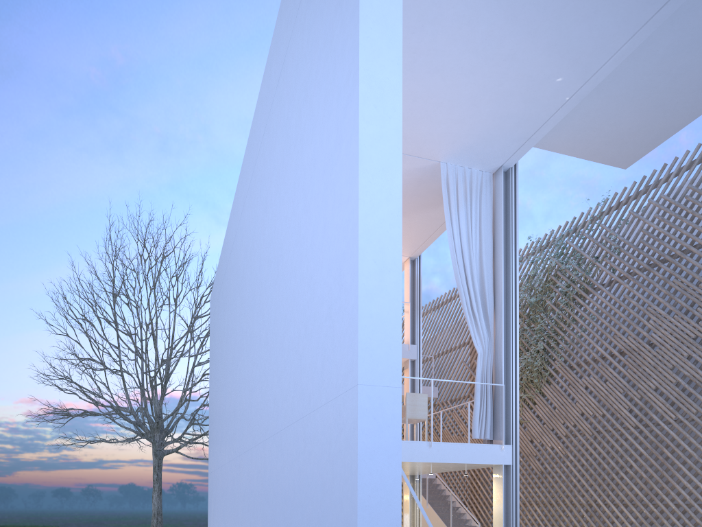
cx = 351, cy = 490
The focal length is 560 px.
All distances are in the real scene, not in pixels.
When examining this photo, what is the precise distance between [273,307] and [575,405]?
12.5ft

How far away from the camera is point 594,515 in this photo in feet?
19.7

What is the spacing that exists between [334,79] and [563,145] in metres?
3.04

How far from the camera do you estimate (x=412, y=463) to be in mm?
4581

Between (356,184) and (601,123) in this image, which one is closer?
(356,184)

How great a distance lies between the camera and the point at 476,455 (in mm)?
4586

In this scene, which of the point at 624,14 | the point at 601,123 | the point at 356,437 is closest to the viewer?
the point at 356,437

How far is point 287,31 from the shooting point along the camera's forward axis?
366 centimetres

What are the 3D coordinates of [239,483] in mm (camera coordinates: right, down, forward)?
(-1120, -71, 5671)

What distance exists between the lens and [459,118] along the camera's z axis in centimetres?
414

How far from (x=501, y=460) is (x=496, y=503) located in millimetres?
363

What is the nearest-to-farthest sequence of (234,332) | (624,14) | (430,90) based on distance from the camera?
(624,14) < (430,90) < (234,332)

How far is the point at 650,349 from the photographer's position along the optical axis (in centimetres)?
544

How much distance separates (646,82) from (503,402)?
2456 mm

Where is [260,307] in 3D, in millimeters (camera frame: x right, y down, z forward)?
(-727, -1479, 4551)

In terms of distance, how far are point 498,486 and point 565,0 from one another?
10.3 ft

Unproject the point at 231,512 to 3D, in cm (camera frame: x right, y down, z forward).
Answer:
(-134, 25, 631)

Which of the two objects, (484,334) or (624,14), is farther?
(484,334)

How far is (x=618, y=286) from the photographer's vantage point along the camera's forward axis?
585 centimetres

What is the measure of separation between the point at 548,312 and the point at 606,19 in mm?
3509

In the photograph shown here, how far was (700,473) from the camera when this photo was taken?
16.3ft

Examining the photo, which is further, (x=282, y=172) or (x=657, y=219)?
(x=657, y=219)

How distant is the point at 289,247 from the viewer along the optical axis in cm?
353
